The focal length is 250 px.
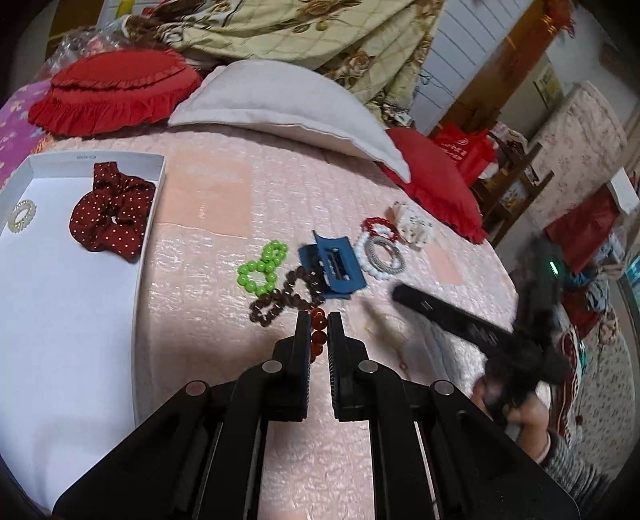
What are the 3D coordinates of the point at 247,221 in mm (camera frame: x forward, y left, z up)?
(252, 72, 43)

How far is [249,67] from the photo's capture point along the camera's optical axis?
32.7 cm

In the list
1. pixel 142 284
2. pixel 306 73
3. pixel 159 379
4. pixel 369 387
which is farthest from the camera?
pixel 306 73

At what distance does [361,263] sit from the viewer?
292mm

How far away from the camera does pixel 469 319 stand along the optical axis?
0.470ft

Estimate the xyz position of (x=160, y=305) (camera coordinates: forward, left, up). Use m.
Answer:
(0.160, 0.120, -0.033)

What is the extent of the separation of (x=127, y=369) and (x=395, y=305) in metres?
0.277

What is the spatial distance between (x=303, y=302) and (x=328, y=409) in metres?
0.099

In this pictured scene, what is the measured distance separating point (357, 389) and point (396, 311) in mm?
222

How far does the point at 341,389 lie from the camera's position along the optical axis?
0.071 metres

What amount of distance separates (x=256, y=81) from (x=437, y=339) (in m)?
0.468

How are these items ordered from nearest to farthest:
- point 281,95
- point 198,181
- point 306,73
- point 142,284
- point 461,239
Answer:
point 142,284
point 198,181
point 281,95
point 306,73
point 461,239

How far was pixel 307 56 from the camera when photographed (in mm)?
559

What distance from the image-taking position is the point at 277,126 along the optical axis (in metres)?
0.329

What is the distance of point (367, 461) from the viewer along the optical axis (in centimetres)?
15.4

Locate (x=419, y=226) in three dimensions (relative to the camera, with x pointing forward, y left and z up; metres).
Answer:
(0.354, -0.160, 0.054)

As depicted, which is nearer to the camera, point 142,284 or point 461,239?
point 142,284

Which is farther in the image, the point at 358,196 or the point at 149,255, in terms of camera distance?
the point at 358,196

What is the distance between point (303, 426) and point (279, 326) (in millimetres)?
86

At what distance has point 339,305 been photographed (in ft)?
0.798

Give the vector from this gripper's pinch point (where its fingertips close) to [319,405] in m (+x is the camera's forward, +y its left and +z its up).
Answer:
(0.042, -0.003, -0.080)

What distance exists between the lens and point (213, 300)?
18.6 cm

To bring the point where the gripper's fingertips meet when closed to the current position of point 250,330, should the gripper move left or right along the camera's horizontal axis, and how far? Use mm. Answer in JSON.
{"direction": "left", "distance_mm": 52}

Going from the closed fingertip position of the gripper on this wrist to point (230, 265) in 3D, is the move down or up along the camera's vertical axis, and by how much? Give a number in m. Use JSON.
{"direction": "up", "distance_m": 0.031}

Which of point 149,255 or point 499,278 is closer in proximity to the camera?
point 149,255

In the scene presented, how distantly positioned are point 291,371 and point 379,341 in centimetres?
18.1

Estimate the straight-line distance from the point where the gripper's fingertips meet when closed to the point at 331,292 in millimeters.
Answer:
107
